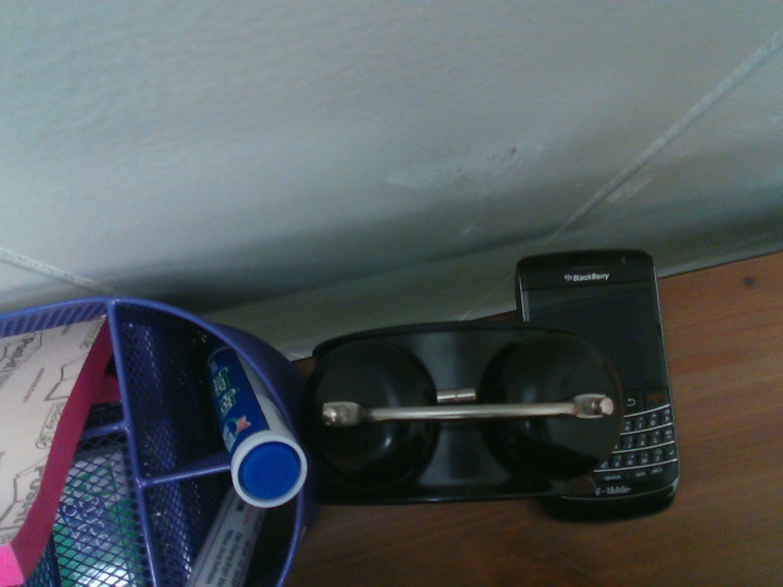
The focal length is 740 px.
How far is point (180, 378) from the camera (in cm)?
26.0
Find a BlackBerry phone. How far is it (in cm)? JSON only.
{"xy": [630, 324], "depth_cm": 30.4}
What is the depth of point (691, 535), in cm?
30.7
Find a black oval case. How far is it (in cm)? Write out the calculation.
Location: (458, 415)
Edge pixels: (301, 418), (622, 403)
Span in the image = sqrt((622 - 301)**2 + (418 - 403)**2) = 321 px
Physical span ~ 9.0 cm
Depth = focal length * physical span / span in the image = 740 * 9.0 / 321 = 20.7 cm
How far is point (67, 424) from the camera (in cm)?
19.9
